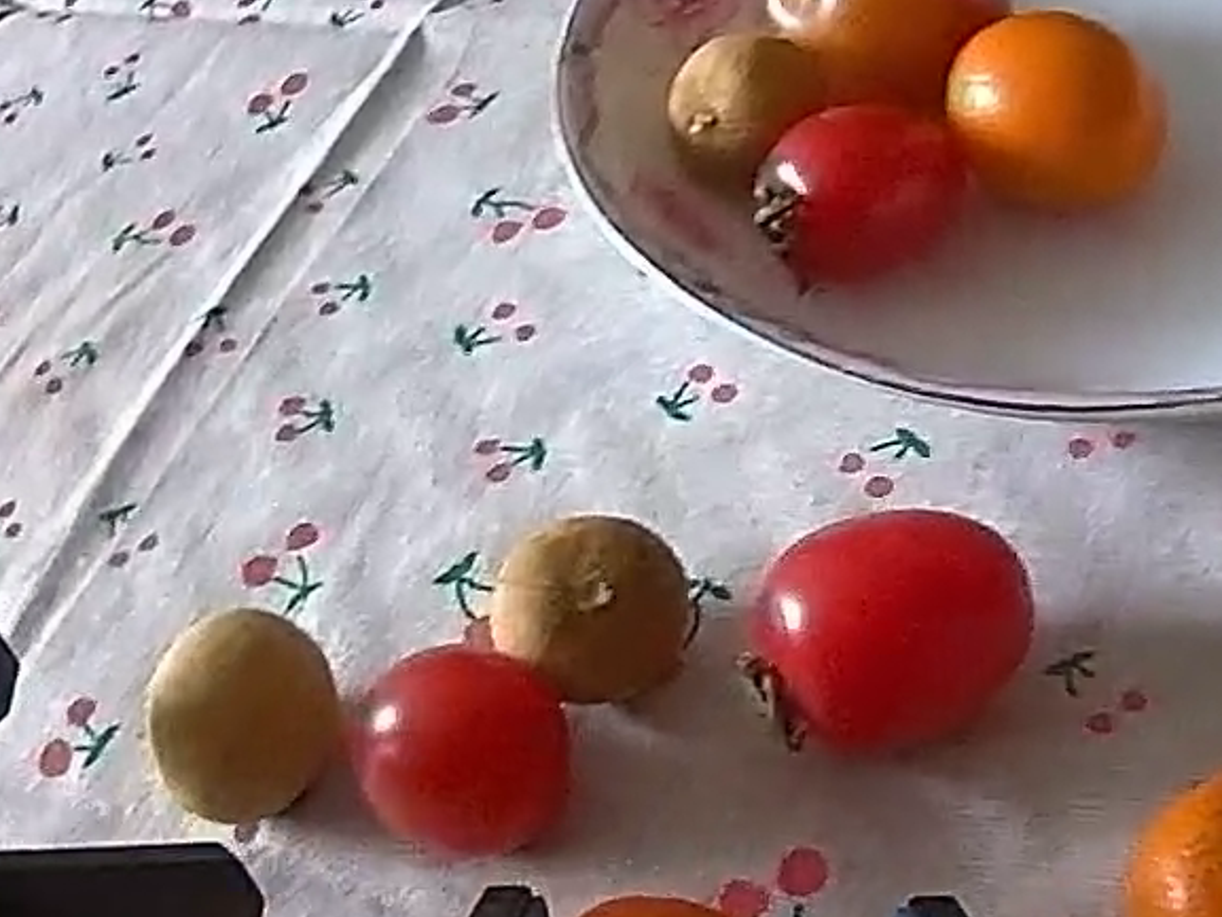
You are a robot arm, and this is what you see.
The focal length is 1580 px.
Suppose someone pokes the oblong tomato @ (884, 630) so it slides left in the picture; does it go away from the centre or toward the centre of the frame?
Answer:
toward the centre
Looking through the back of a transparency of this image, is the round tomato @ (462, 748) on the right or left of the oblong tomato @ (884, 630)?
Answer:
right
